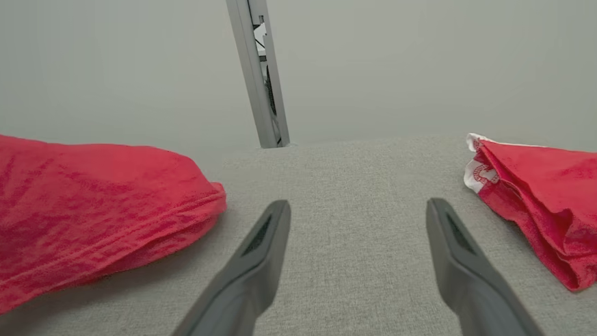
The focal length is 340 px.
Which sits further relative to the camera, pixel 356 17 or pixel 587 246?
pixel 356 17

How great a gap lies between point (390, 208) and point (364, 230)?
0.126 ft

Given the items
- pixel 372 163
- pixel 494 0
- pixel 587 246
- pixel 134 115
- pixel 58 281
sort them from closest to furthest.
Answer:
pixel 587 246, pixel 58 281, pixel 372 163, pixel 494 0, pixel 134 115

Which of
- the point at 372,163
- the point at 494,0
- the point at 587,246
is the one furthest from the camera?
the point at 494,0

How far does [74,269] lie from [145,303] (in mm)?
52

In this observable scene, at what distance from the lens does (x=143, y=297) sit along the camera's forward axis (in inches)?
10.22

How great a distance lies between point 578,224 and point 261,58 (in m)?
0.528

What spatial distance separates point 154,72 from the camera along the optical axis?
0.616 m

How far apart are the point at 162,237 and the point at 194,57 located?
1.357ft

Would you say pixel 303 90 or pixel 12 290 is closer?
pixel 12 290

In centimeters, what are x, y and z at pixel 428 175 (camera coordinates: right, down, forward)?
(13.9, 0.9, 34.5)

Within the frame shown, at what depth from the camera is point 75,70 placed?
618 millimetres

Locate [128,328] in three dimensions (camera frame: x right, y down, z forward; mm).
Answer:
(-110, 105, 240)

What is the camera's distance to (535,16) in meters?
0.539

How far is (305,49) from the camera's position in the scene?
22.89 inches

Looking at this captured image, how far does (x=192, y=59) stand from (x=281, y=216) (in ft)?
1.849

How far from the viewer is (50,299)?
0.276 m

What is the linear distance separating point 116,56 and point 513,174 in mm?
626

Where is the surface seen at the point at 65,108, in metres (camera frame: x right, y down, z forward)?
(-0.420, -0.109, 0.664)

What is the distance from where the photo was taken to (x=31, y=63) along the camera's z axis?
0.612m

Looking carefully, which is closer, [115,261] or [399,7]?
[115,261]

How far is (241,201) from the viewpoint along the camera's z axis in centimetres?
34.8

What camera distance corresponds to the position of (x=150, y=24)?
569mm
